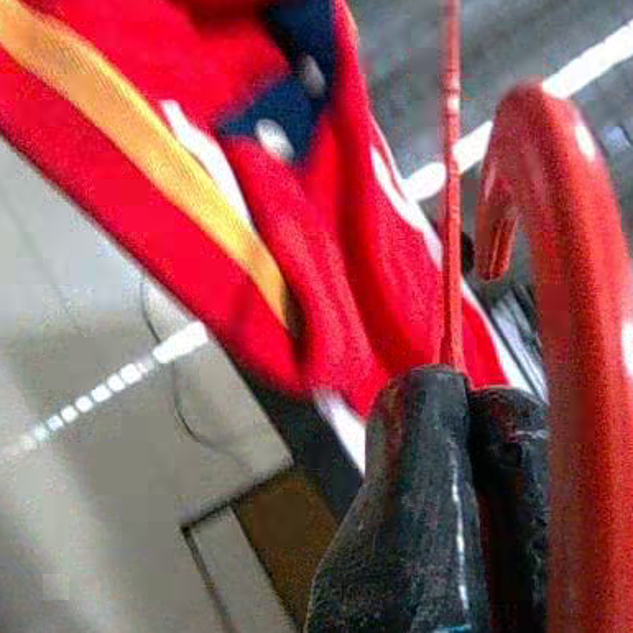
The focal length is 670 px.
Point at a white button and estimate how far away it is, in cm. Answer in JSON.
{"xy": [273, 140], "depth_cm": 28.2}
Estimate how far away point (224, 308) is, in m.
0.213
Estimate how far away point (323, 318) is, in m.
0.231
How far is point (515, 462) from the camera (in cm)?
7.3
